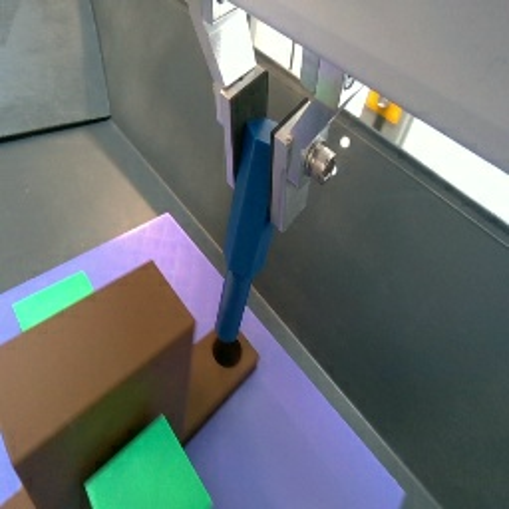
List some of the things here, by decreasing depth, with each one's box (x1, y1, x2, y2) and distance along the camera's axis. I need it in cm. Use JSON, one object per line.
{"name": "brown block", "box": [183, 332, 258, 441], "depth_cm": 18.1}
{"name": "purple board", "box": [0, 215, 404, 509], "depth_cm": 17.8}
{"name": "green block", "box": [12, 272, 93, 332], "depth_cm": 13.5}
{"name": "green block", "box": [85, 416, 213, 509], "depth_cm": 10.6}
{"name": "brown block", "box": [0, 262, 195, 509], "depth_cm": 9.3}

